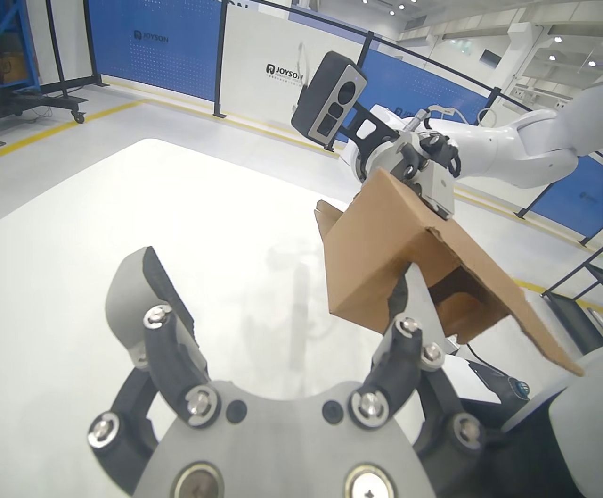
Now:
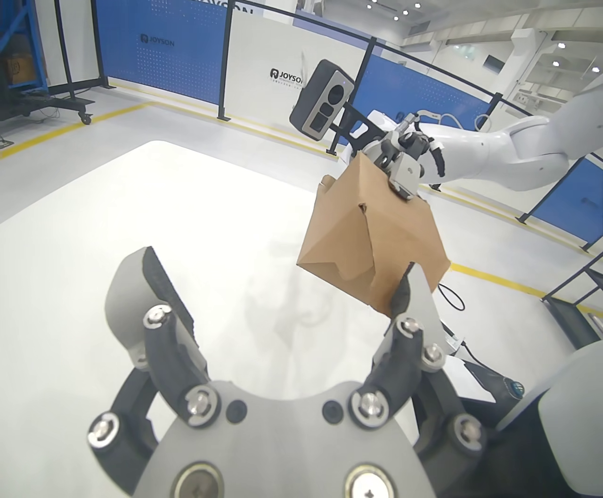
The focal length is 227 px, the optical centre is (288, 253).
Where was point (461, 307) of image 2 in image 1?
hidden
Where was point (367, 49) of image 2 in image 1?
[365, 44]
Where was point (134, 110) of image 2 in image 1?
[128, 107]
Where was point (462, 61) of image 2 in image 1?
[459, 56]
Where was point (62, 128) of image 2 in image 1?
[55, 127]
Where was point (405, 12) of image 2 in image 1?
[401, 6]
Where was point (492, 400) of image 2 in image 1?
[498, 400]
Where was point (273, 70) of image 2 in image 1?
[269, 66]
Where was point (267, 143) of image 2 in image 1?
[264, 140]
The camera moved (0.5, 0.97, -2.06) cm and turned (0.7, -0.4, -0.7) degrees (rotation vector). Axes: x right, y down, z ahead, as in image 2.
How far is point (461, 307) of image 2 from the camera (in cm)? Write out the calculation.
Match in image 1: hidden, so can't triangulate
Depth by eye ~ 138.3 cm
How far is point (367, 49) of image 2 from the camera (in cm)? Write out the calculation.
Match in image 1: (365, 44)
Lens distortion: too large to triangulate
Depth by eye ~ 209.8 cm
